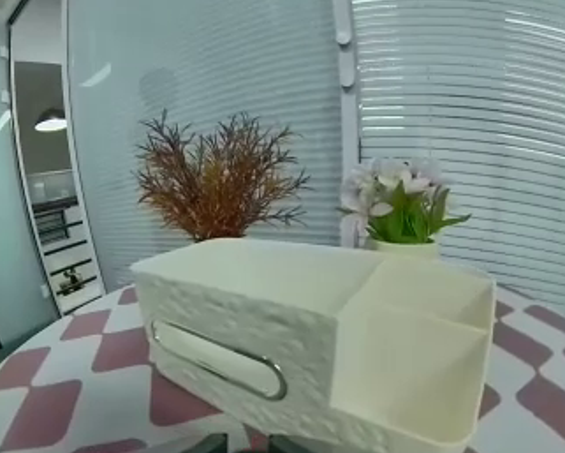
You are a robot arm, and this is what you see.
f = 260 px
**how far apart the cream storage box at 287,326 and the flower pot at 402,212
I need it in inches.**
12.0 in.

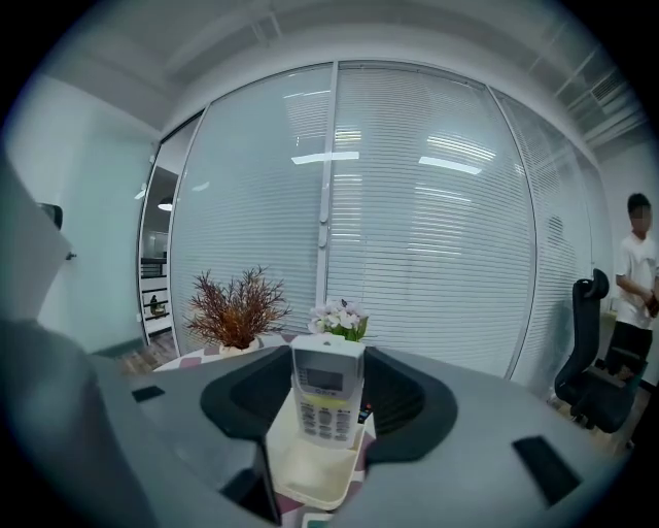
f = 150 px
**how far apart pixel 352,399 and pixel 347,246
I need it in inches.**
22.5 in.

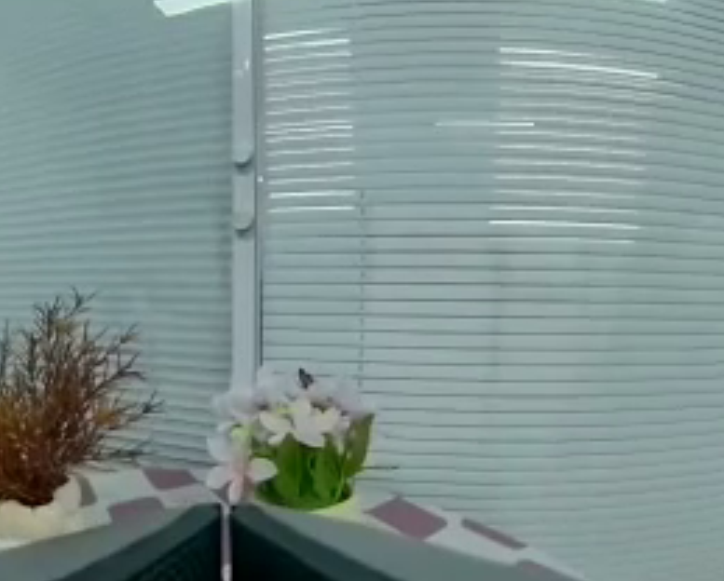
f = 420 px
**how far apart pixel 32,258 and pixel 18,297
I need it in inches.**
3.3 in.

